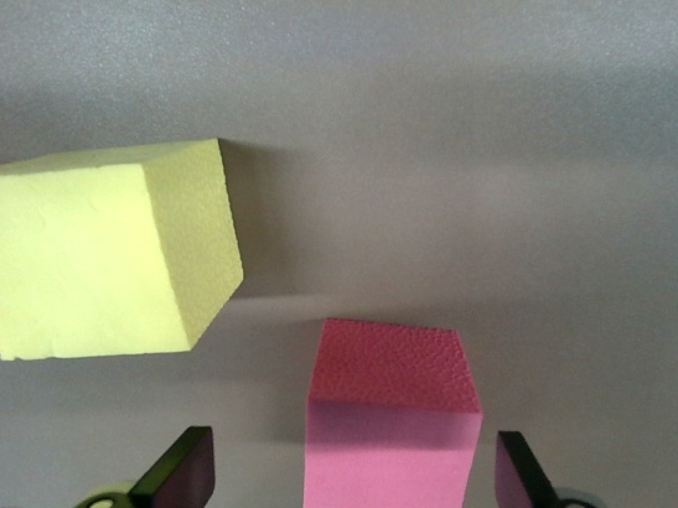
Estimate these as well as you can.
**From the viewpoint of someone looking back toward the camera, is the yellow block @ (113, 259) on their left or right?**
Right.

**Which side of the image centre has room free of the yellow block @ (113, 259), right or left?**
Right.

**Treated as a south-up map, would the yellow block @ (113, 259) lie to the north of the pink cube @ (394, 405)?**
No.

